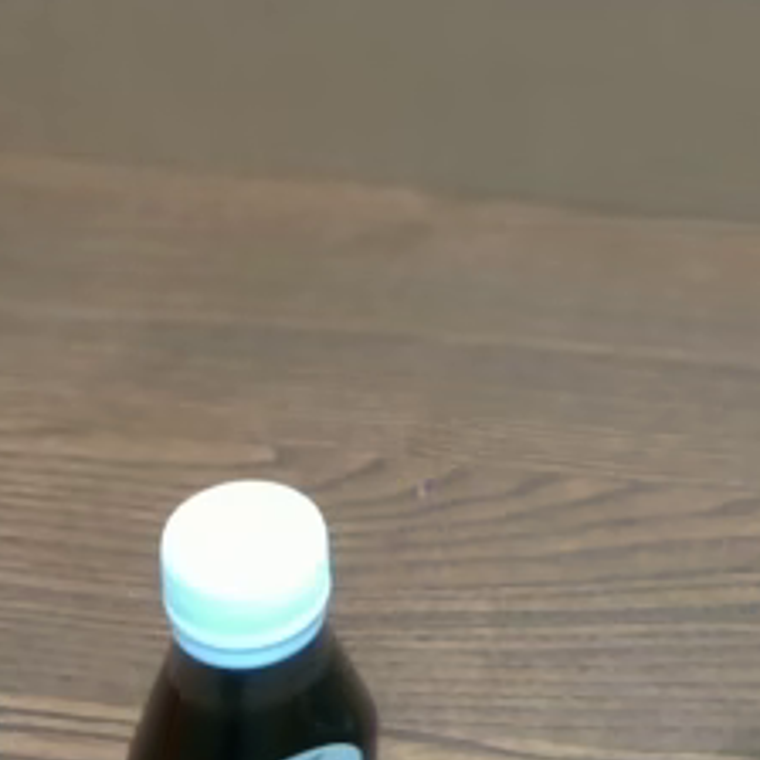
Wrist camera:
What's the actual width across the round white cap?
28 mm

